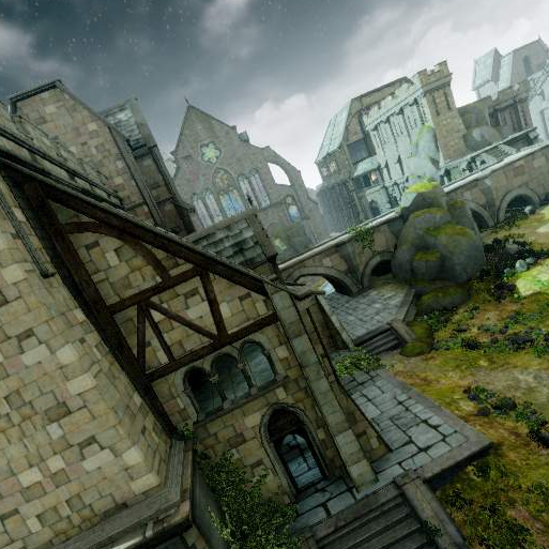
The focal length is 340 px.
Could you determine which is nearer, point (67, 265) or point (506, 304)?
point (67, 265)

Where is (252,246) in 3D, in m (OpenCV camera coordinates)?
(-1.44, -1.66, 21.39)

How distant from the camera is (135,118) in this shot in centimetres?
2657

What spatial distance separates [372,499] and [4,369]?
11.1 m

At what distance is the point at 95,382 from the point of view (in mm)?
7898

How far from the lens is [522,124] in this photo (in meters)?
47.7

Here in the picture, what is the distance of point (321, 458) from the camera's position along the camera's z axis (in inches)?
467

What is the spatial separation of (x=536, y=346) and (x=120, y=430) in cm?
1802

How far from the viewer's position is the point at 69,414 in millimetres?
7696

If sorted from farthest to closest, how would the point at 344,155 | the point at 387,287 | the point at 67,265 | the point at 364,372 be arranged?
1. the point at 344,155
2. the point at 387,287
3. the point at 364,372
4. the point at 67,265

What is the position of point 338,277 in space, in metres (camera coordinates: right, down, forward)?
(5.52, 0.38, 30.10)

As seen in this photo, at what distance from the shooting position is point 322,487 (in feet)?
39.0

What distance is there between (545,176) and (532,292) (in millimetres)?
19868

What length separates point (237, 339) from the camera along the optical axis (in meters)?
10.8

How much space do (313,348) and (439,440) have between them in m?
5.71

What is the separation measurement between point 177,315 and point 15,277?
4.22 m

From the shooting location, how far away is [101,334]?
9.64 meters

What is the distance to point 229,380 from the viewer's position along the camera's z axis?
13.9m

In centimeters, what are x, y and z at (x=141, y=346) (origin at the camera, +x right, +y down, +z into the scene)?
(-409, 222, 1023)

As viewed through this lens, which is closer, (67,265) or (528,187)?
(67,265)

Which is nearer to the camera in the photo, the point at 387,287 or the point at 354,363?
the point at 354,363

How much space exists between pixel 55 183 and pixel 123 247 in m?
2.37

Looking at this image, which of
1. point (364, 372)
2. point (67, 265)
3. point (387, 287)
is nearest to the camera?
point (67, 265)
